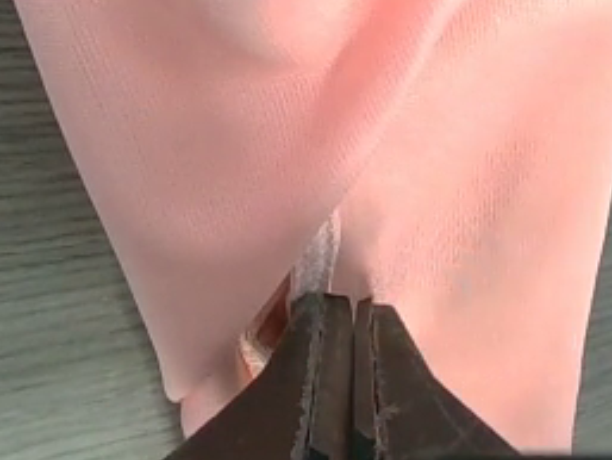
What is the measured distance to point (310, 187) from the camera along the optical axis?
0.131 meters

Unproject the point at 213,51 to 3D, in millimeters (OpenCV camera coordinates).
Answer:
(-11, -22, 115)

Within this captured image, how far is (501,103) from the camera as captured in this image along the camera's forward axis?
0.145 meters

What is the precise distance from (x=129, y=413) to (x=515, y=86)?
0.080 m

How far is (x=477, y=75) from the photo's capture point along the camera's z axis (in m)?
0.139

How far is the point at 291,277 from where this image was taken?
140 millimetres

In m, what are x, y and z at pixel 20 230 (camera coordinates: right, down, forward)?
(-0.037, 0.000, 0.123)

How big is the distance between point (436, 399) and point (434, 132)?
0.053 metres

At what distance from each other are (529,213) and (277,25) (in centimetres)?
6.8

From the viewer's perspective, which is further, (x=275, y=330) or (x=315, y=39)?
(x=275, y=330)

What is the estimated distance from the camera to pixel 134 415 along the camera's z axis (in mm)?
151

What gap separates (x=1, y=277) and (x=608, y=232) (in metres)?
0.122

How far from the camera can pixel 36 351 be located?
135 millimetres

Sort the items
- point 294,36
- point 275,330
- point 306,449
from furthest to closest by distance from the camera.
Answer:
point 275,330, point 294,36, point 306,449

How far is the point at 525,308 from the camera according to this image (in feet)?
0.570

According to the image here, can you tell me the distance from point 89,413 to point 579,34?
0.097m

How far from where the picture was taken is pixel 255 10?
113 mm

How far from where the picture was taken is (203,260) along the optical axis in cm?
13.4

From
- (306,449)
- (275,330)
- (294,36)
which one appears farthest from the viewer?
(275,330)

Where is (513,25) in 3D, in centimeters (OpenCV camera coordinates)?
(3.1, -3.1, 13.8)

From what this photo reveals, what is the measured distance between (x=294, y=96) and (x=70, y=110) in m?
0.028

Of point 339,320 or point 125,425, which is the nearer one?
point 339,320

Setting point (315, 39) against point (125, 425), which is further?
point (125, 425)
